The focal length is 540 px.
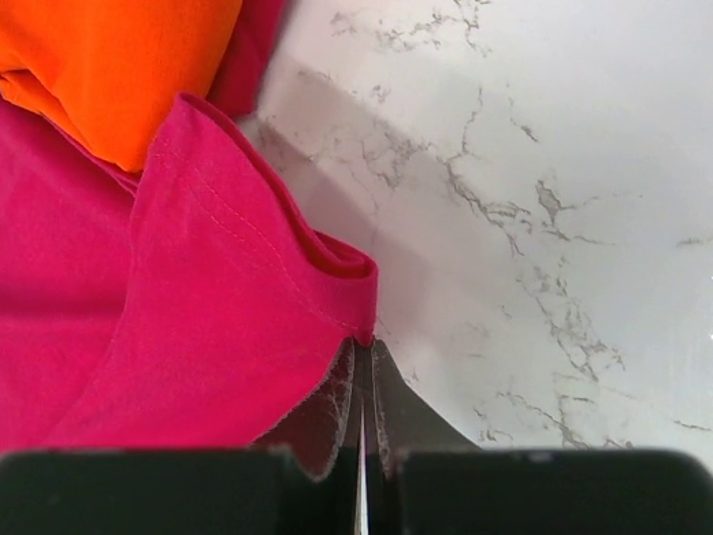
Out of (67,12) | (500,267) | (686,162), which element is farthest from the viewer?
(67,12)

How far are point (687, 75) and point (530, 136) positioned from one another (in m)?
0.044

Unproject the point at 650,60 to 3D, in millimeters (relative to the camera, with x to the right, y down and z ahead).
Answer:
(82, -58, 147)

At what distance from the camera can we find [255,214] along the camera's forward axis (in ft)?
0.579

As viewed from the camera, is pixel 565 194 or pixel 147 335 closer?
pixel 565 194

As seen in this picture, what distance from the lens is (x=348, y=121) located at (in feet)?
0.632

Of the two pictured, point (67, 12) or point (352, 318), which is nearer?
point (352, 318)

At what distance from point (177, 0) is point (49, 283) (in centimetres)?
15.4

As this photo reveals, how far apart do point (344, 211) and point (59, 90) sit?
11.4 cm

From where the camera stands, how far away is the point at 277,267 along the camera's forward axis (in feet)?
0.587

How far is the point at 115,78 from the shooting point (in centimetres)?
17.4

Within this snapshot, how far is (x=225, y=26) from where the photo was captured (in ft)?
0.587

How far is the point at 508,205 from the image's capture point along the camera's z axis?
0.165 m

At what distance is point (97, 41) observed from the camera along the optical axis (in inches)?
6.77

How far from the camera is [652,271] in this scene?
14.5 cm

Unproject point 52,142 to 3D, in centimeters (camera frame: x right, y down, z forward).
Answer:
(-13.8, -5.7, 24.6)

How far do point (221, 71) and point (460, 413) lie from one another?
0.145 meters

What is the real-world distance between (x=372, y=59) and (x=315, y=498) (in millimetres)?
172

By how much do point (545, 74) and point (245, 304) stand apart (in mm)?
123

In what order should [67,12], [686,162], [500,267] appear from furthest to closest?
[67,12], [500,267], [686,162]

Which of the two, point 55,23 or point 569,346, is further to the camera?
point 55,23

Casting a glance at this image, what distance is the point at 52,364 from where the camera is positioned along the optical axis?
0.251 metres

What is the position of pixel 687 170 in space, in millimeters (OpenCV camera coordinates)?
(90, -26, 142)
